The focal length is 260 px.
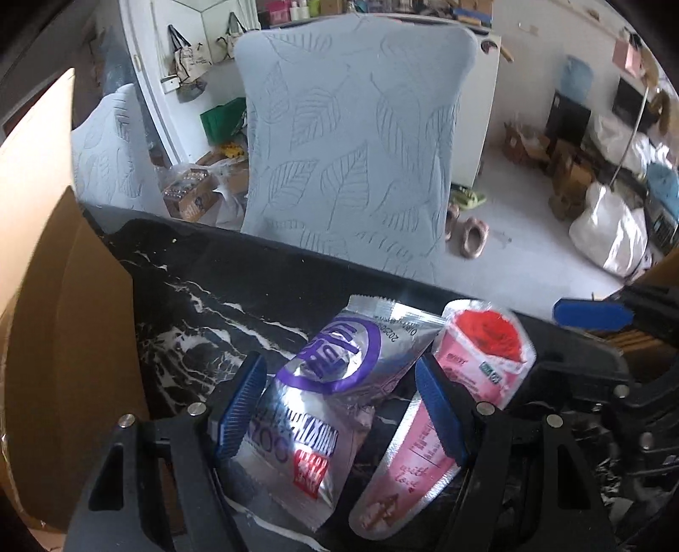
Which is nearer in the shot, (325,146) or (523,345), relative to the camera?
(523,345)

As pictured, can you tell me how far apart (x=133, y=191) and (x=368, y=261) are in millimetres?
479

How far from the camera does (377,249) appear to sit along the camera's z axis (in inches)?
18.59

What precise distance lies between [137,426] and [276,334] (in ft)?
0.37

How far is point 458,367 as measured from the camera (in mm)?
133

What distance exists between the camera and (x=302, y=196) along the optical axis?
1.542 feet

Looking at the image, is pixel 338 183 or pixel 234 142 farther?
pixel 234 142

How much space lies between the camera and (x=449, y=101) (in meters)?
0.31

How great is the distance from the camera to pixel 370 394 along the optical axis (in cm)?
11.8

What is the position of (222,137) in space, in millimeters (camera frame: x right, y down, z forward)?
(-887, -1142, 1609)

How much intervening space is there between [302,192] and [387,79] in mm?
262

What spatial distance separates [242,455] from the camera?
89mm

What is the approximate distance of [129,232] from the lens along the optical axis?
0.26 meters

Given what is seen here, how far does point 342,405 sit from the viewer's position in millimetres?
109

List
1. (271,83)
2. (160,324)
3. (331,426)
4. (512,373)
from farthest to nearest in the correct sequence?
(271,83) → (160,324) → (512,373) → (331,426)

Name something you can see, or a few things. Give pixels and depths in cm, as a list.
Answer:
- silver-purple packet [323, 404]: 10.3 cm

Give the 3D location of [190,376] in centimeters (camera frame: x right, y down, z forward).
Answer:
(-10.2, 6.1, 15.1)

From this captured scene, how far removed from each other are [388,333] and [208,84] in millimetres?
2202
